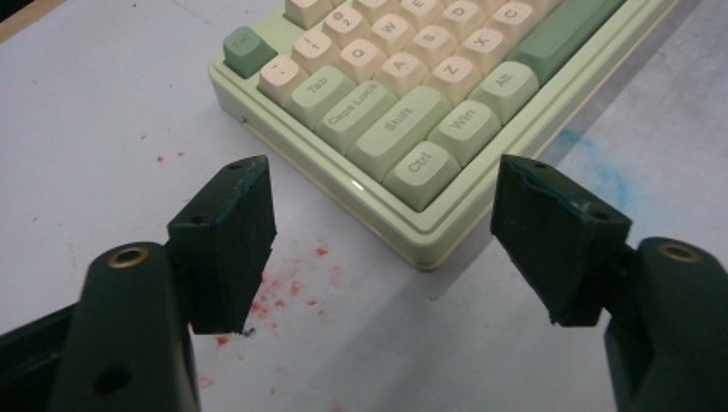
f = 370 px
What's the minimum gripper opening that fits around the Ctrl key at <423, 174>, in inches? 0.8 inches or so.
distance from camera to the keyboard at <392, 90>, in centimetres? It's roughly 14.8 centimetres from the lens.
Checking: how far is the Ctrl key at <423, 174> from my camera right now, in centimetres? About 12.5 centimetres.
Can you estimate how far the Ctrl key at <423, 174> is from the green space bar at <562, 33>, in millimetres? I'd say 82 millimetres.
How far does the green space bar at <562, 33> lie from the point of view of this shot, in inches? Estimated at 5.6 inches.
